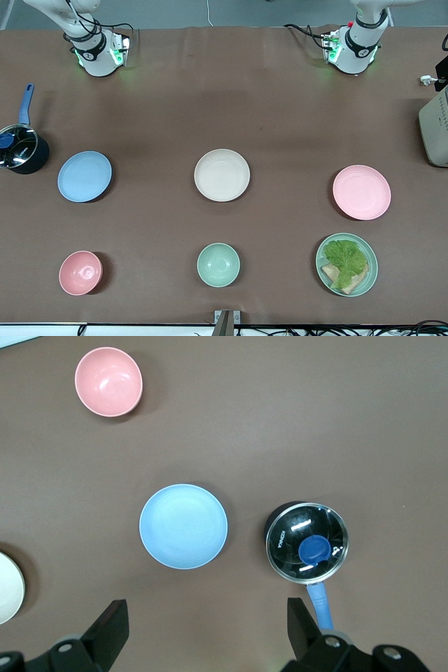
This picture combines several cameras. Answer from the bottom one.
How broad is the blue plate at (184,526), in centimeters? 20.2 centimeters
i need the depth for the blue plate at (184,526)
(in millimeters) 639 millimeters
